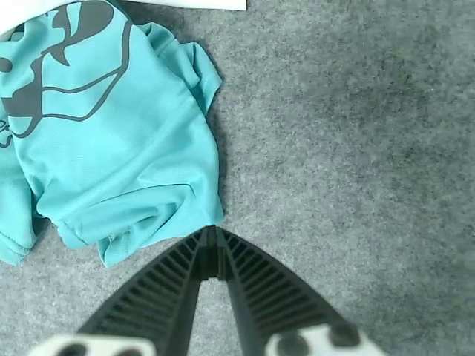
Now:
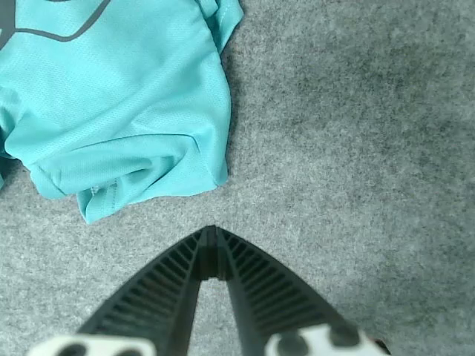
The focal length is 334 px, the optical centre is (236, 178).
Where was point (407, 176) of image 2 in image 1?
[383, 201]
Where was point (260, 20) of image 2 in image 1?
[236, 84]
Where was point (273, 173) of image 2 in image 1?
[263, 209]
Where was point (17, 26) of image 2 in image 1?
[43, 113]
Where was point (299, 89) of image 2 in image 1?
[276, 135]
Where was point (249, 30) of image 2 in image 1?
[228, 92]
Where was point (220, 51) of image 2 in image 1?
[205, 113]
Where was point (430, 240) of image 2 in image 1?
[416, 257]
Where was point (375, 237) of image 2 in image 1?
[363, 259]
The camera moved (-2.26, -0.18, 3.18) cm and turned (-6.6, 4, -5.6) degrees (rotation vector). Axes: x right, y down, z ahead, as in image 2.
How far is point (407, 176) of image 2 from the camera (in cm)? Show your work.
In image 1: (383, 201)
Lens distortion: small
Corrected for the turn = (383, 201) rotated by (6.6, -4, 5.6) degrees = (355, 175)
Disparity in x = 355 - 407 = -52 px
Pixels from centre = 355 - 236 = 119 px
Depth = (focal length * move right - pixels from centre * move ahead) / disparity = (334 * (-2.26) - 119 * 3.18) / (-52) = (-754.84 - 378.42) / (-52) = -1133.26 / (-52) = 21.8 cm
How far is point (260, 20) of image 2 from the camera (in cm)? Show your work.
In image 1: (236, 84)
Lens distortion: small
Corrected for the turn = (236, 84) rotated by (6.6, -4, 5.6) degrees = (224, 40)
Disparity in x = 224 - 260 = -36 px
Pixels from centre = 224 - 236 = -12 px
Depth = (focal length * move right - pixels from centre * move ahead) / disparity = (334 * (-2.26) - (-12) * 3.18) / (-36) = (-754.84 - (-38.16)) / (-36) = -716.68 / (-36) = 19.9 cm
